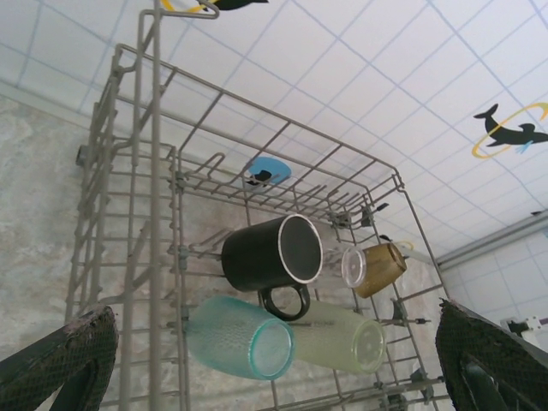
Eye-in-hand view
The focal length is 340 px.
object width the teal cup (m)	0.065
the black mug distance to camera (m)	0.356
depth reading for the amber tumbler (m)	0.504
